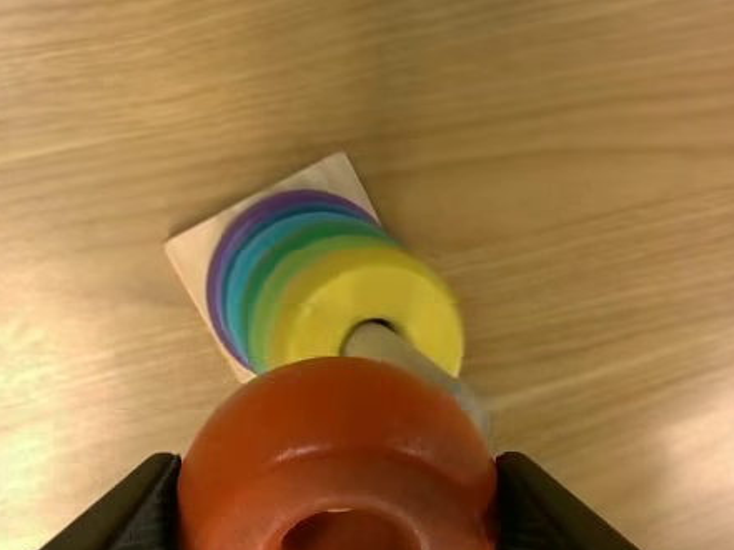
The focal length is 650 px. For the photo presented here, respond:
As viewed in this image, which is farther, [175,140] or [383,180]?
[383,180]

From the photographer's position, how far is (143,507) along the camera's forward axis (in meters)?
0.077

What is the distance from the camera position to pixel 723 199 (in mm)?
340

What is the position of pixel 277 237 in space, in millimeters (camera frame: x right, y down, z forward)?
(-29, -12, 205)

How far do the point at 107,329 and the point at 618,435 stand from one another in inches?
10.17

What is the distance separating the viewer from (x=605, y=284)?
330mm

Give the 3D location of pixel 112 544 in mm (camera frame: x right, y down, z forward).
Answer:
(-27, 29, 68)

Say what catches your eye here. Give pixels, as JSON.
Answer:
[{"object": "orange ring", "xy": [337, 410]}]

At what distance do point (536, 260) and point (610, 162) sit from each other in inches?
2.36

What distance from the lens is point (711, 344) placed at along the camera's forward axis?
0.351 m

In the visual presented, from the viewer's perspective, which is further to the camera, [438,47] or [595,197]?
[595,197]

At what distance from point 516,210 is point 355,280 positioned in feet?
0.525

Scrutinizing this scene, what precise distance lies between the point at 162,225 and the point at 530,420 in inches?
7.90

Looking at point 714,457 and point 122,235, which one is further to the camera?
point 714,457

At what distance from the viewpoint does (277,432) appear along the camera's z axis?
7.6cm

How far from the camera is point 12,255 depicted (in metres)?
0.259

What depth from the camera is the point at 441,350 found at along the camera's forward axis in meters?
0.185

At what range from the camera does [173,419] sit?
0.933 feet
